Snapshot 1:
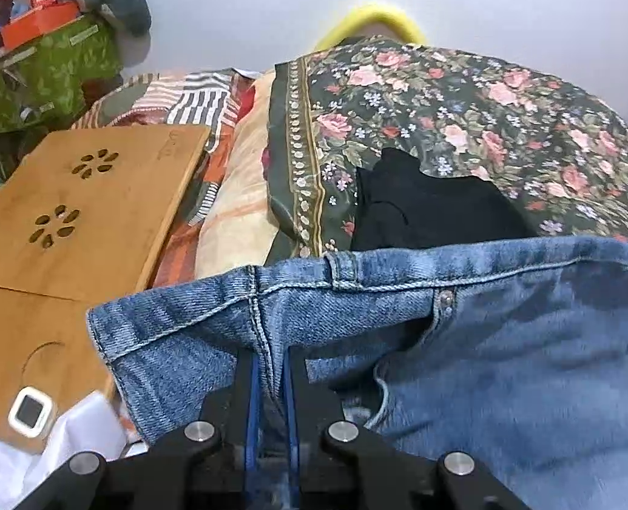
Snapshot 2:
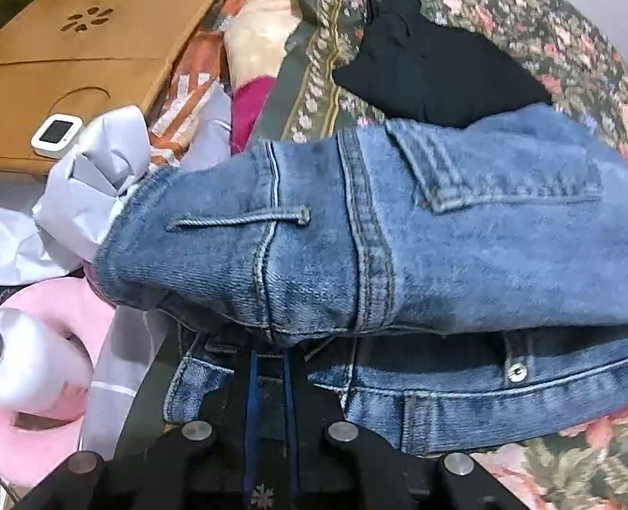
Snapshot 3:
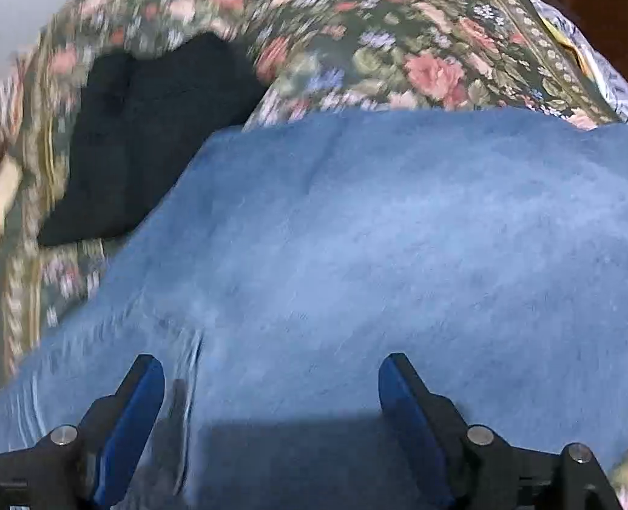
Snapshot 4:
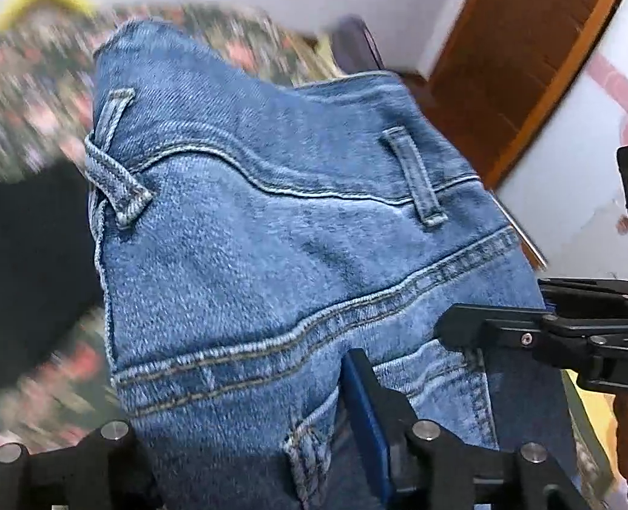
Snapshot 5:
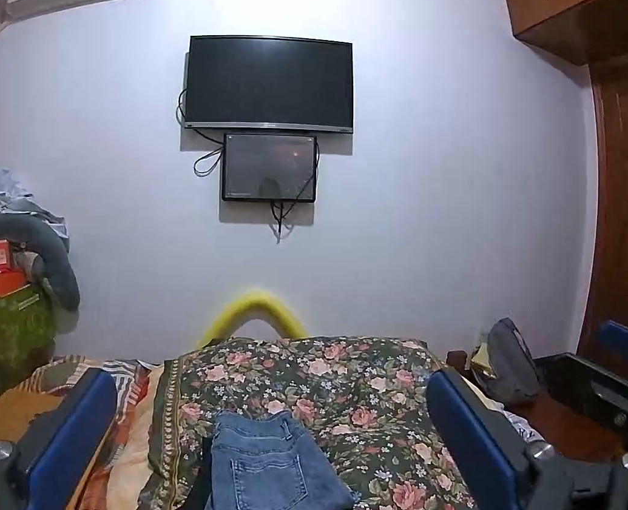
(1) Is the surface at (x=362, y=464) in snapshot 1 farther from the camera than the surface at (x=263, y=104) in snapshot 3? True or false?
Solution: false
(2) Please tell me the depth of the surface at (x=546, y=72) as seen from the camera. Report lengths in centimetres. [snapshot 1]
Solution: 119.0 cm
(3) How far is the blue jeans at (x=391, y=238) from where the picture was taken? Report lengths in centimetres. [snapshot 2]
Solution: 12.7 cm
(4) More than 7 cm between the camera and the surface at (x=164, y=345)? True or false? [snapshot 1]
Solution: true
